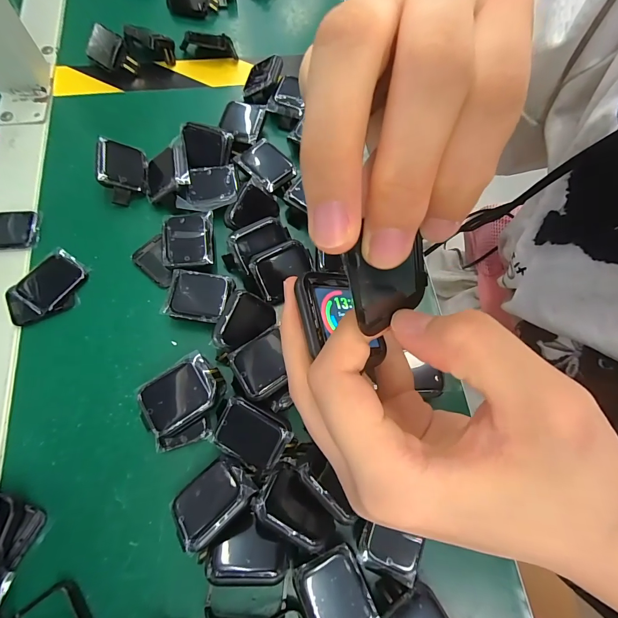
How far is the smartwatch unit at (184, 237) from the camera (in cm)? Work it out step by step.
Edge pixels: (187, 214), (187, 269)
True size ~ 4.1 cm
Apparent size = 269 - 214 = 55 px
Focal length ~ 340 px
Depth = focal length * true size / apparent size = 340 * 4.1 / 55 = 25.3 cm
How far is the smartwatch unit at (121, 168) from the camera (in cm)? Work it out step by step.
Edge pixels: (111, 139), (111, 187)
True size ~ 3.8 cm
Apparent size = 187 - 139 = 48 px
Depth = focal length * true size / apparent size = 340 * 3.8 / 48 = 26.9 cm
